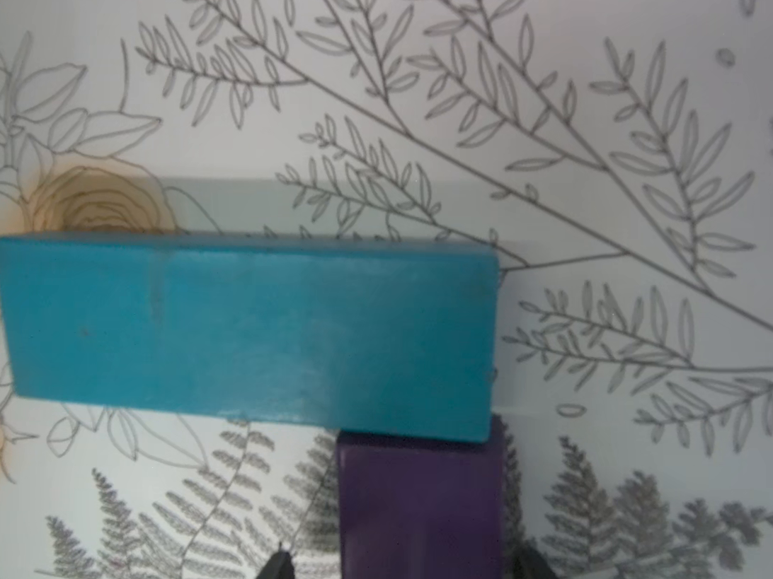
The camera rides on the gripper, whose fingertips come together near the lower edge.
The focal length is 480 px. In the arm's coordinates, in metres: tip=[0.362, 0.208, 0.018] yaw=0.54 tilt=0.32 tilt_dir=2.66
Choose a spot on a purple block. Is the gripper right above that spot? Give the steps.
Purple block: pixel (420, 524)
Going straight down, the gripper lands at: (400, 576)
Gap right in the picture: about 0.005 m
Gap up in the picture: about 0.018 m
Picture right, in the arm's axes = (cos(yaw), sin(yaw)) = (cos(0.54), sin(0.54)) = (0.858, 0.514)
Picture up, in the arm's axes = (-sin(yaw), cos(yaw)) = (-0.514, 0.858)
Move = gap right * picture right + gap up * picture up = 0.005 * (0.858, 0.514) + 0.018 * (-0.514, 0.858) = (-0.005, 0.018) m
New position = tip + move = (0.362, 0.208) + (-0.005, 0.018) = (0.357, 0.226) m
Distance to move = sqrt((-0.005)^2 + 0.018^2) = 0.019 m
Lined up (within 0.02 m)? 0.019 < 0.02, so yes
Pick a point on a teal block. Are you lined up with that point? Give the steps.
Teal block: pixel (242, 334)
Going straight down, the gripper lands at: (400, 576)
Gap right in the picture: about -0.026 m
Gap up in the picture: about 0.047 m
Picture right, in the arm's axes = (cos(yaw), sin(yaw)) = (cos(0.54), sin(0.54)) = (0.858, 0.514)
Picture up, in the arm's axes = (-sin(yaw), cos(yaw)) = (-0.514, 0.858)
Move = gap right * picture right + gap up * picture up = -0.026 * (0.858, 0.514) + 0.047 * (-0.514, 0.858) = (-0.046, 0.027) m
New position = tip + move = (0.362, 0.208) + (-0.046, 0.027) = (0.316, 0.235) m
Distance to move = sqrt((-0.046)^2 + 0.027^2) = 0.053 m
Lined up (within 0.02 m)? 0.053 >= 0.02, so no
